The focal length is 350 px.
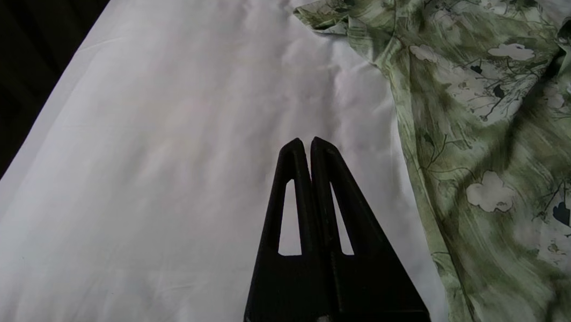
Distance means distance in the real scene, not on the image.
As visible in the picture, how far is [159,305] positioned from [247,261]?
7.4 centimetres

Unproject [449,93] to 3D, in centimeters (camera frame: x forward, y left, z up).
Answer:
(42.5, -19.9, 8.2)

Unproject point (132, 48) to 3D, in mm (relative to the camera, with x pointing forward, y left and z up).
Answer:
(438, 195, 143)

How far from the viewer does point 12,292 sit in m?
0.255

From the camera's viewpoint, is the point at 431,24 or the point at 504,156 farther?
the point at 431,24

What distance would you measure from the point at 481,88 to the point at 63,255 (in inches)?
18.59

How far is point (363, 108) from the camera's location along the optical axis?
0.413 meters

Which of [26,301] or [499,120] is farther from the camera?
[499,120]

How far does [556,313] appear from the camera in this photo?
0.908 feet

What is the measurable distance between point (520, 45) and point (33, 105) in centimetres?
146.2

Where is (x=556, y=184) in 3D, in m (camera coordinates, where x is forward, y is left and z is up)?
(0.341, -0.263, -0.023)

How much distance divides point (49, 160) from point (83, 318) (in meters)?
0.168

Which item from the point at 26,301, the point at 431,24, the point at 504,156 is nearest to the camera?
the point at 26,301

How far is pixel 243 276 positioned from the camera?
0.908 ft

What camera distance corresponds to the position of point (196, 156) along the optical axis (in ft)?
1.125

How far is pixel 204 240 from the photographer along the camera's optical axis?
292mm

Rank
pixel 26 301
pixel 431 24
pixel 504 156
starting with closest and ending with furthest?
pixel 26 301 < pixel 504 156 < pixel 431 24

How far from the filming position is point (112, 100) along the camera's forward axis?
381mm

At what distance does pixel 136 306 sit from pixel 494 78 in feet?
1.530

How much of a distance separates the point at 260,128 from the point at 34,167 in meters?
0.226

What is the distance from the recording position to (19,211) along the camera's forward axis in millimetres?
302

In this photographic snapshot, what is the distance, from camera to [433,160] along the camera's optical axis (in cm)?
35.9

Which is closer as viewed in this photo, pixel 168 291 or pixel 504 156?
pixel 168 291
